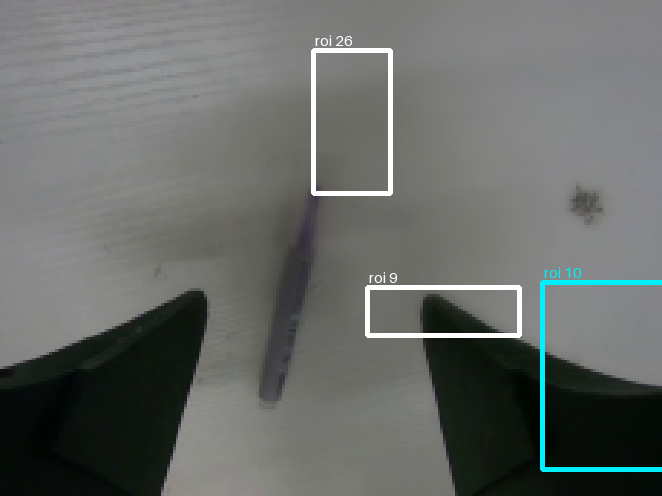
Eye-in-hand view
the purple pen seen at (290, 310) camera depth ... 175 millimeters.
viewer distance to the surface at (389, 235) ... 176 millimeters.
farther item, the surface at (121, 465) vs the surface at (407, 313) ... The surface at (407, 313).
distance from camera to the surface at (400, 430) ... 217 millimeters.
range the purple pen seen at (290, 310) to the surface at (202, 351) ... 45 millimeters.
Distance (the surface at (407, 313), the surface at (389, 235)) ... 41 millimeters.
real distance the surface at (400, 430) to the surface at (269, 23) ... 201 millimeters.
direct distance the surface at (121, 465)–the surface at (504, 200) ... 170 millimeters.
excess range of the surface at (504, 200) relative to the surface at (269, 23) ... 40 millimeters.
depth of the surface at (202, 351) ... 180 millimeters.
